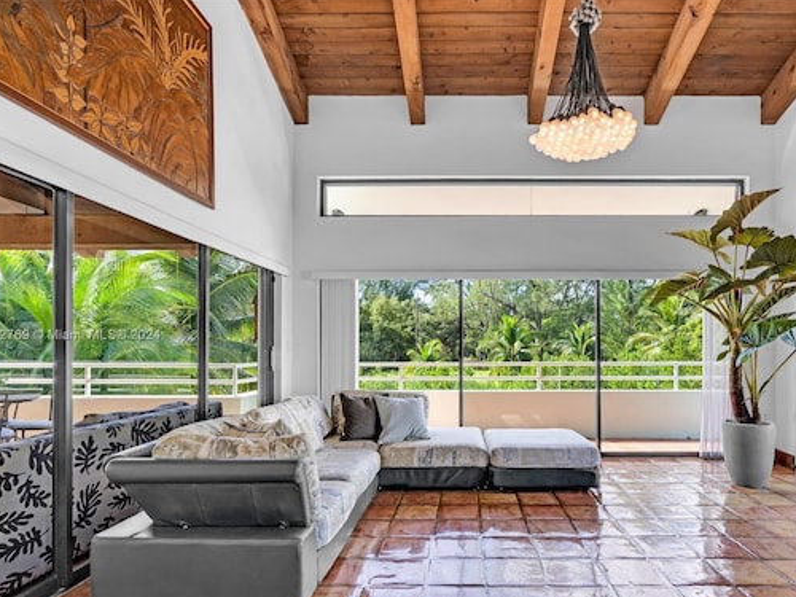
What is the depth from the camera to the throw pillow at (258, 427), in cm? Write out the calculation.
Opposite edges: (222, 426), (286, 428)
Physical size across the line of sight ≈ 38.1 cm
Apparent size = √((286 − 222)² + (428 − 426)²) = 64 px
Focal length ≈ 560 px
Depth = focal length × physical size ÷ apparent size = 560 × 38.1 ÷ 64 = 333.4 cm
